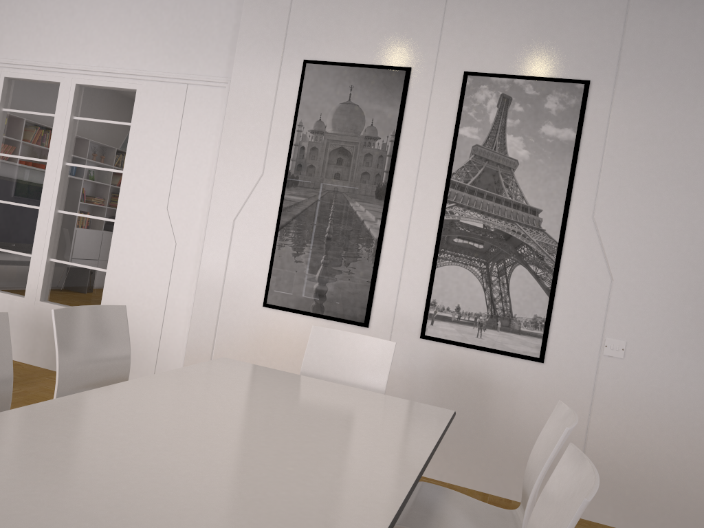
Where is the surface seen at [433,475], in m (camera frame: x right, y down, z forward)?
(0.53, 1.45, 3.95)

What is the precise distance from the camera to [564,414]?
2.27 m

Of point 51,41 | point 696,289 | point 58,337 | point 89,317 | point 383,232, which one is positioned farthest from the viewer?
point 51,41

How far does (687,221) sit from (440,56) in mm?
1853

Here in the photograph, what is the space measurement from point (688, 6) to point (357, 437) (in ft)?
10.8

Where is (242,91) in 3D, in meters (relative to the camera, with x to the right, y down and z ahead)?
(-0.80, -1.17, 4.46)

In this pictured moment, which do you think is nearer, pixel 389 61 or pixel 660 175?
pixel 660 175

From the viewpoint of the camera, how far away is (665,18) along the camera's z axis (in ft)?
12.1

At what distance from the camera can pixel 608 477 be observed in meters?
3.65

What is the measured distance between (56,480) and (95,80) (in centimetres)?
433

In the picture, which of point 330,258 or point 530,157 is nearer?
point 530,157

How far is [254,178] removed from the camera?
4401 millimetres

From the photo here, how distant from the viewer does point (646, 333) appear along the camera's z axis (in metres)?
3.63

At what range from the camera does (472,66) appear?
13.1ft

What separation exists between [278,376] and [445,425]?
841 millimetres

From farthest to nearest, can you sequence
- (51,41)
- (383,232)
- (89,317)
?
(51,41) → (383,232) → (89,317)

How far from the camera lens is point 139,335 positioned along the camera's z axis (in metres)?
4.80

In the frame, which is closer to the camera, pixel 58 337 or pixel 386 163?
pixel 58 337

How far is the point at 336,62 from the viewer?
426 centimetres

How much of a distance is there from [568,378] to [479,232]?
1055 millimetres

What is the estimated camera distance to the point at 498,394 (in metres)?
3.85

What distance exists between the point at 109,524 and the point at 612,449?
3222 millimetres

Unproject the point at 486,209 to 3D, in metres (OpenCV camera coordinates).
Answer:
(0.86, -0.27, 3.91)
